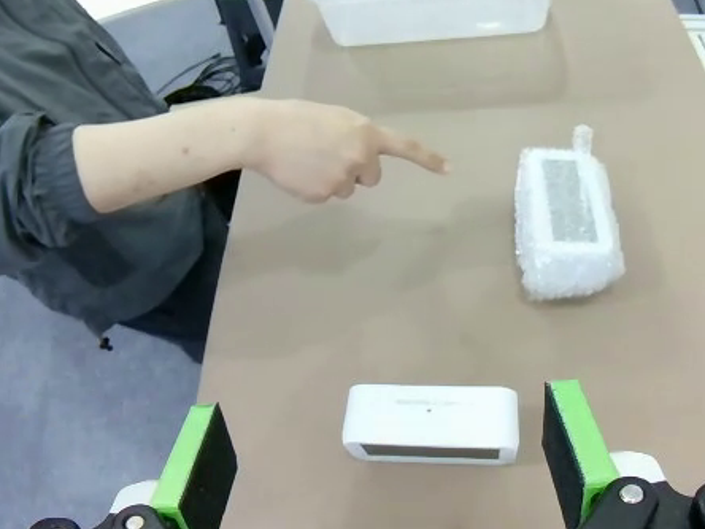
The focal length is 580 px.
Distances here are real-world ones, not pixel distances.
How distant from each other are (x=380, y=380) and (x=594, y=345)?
20.0cm

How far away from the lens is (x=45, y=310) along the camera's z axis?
186.1 cm

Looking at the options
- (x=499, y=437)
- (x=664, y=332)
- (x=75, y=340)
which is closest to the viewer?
(x=499, y=437)

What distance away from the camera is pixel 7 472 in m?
1.574

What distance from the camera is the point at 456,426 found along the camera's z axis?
0.415 metres

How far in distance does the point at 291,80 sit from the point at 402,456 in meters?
0.515

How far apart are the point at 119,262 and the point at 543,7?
61.8cm

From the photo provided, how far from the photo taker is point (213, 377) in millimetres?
555

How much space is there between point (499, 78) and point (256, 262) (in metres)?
0.371

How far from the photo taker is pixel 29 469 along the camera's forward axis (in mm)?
1565

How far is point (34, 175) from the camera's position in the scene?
1.383 ft

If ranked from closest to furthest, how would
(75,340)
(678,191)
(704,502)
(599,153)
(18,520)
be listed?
(704,502) < (678,191) < (599,153) < (18,520) < (75,340)

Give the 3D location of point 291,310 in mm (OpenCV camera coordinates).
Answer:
(-61, 46, 576)

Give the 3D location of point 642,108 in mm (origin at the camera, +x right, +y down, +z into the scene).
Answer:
(346, -185, 613)

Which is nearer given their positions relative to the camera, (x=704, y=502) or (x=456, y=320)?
(x=704, y=502)

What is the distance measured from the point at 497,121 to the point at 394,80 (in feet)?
0.495

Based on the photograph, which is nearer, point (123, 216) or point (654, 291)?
point (654, 291)

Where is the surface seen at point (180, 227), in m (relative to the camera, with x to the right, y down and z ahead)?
(-0.219, -0.045, 0.709)

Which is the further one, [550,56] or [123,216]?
[550,56]

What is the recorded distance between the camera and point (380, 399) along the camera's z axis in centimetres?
43.8

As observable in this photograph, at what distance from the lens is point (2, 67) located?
48.1 centimetres

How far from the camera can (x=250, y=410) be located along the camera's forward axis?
1.739ft

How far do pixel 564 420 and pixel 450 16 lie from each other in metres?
0.673
